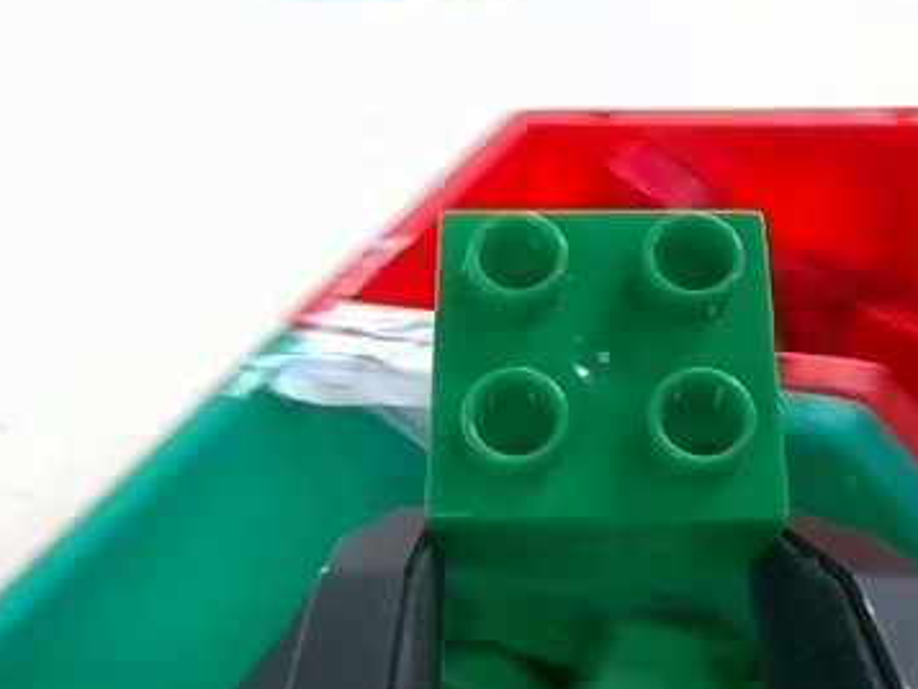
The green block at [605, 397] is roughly 1.2in across.
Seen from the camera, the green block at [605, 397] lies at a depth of 3.5in.
